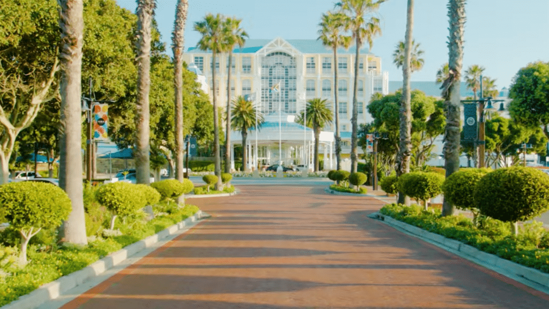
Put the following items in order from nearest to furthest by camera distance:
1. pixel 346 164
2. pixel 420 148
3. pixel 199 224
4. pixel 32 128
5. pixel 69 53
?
pixel 69 53, pixel 199 224, pixel 32 128, pixel 420 148, pixel 346 164

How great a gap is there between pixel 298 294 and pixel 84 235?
199 inches

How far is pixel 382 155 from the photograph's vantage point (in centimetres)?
5522

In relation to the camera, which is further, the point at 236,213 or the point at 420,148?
the point at 420,148

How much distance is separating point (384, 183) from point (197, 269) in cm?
1644

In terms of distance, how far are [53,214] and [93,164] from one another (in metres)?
25.5

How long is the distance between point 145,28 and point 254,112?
58.3 metres

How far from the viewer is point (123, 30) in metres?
24.6

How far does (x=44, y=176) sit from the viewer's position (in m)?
61.3

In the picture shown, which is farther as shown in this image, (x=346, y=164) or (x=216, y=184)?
(x=346, y=164)

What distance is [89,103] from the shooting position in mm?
24078

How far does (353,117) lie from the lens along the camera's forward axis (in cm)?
4019

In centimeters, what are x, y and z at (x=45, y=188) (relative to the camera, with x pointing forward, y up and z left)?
(936, -53, 362)

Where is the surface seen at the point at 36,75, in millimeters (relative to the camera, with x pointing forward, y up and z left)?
(23500, 3151, 9442)

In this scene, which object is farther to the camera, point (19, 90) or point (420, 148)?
point (420, 148)

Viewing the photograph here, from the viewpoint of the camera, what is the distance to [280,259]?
11.4 metres

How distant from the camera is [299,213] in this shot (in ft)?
76.7

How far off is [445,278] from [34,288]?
6072 millimetres

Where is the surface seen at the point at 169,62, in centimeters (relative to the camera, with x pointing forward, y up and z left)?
(3703, 574, 659)

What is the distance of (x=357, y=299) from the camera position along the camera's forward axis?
787cm

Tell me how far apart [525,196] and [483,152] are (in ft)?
37.2

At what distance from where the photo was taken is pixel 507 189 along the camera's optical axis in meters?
11.5

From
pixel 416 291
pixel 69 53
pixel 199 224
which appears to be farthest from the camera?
pixel 199 224
